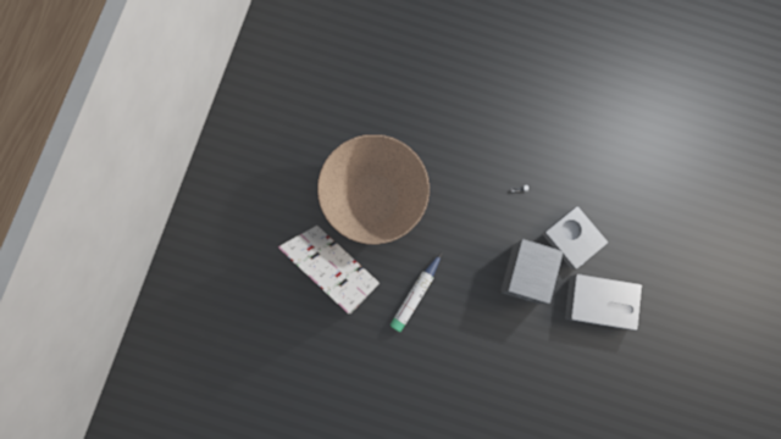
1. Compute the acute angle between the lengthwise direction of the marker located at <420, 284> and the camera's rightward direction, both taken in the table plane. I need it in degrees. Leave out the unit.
58
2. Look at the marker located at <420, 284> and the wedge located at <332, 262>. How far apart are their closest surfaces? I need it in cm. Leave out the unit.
4.9
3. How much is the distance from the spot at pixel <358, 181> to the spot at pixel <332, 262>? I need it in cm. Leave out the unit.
14.2
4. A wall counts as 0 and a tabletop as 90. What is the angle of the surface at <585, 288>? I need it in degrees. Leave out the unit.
90
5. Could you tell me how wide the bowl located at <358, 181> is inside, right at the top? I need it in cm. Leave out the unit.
15.7
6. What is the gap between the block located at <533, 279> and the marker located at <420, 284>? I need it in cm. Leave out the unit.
10.4
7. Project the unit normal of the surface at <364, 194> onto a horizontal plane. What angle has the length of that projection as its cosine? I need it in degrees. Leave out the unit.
90
